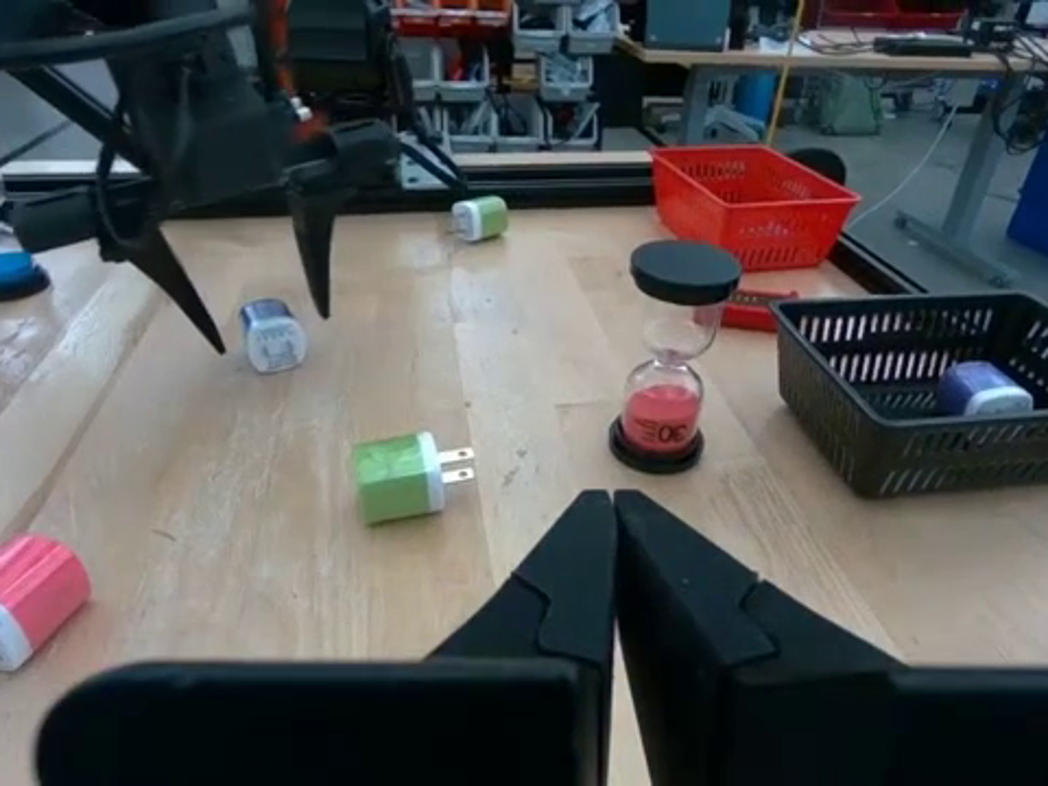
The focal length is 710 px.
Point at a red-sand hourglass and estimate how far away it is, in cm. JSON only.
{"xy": [684, 271], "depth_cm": 28.6}
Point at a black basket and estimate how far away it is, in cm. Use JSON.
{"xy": [870, 350], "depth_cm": 38.4}
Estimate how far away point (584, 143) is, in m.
2.05
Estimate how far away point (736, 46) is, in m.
1.96
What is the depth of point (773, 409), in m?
0.38
